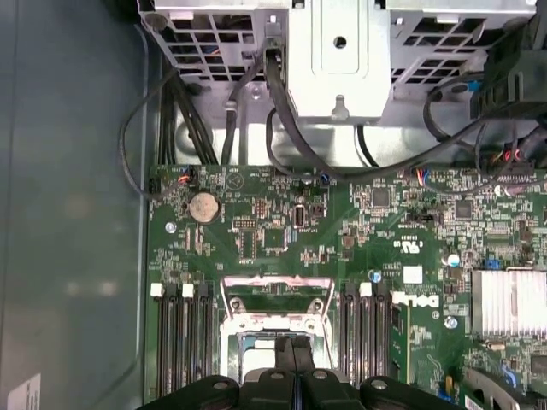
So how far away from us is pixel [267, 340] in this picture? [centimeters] Approximately 22.7 centimeters.
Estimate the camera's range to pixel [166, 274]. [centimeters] Somewhere near 23.6 centimeters.
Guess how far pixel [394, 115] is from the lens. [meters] Roughly 0.253 meters.
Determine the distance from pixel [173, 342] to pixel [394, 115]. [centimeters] Straight line: 22.8 centimeters.
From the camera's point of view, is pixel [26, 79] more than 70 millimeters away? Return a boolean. true
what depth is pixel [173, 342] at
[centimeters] I'd say 23.1 centimeters.
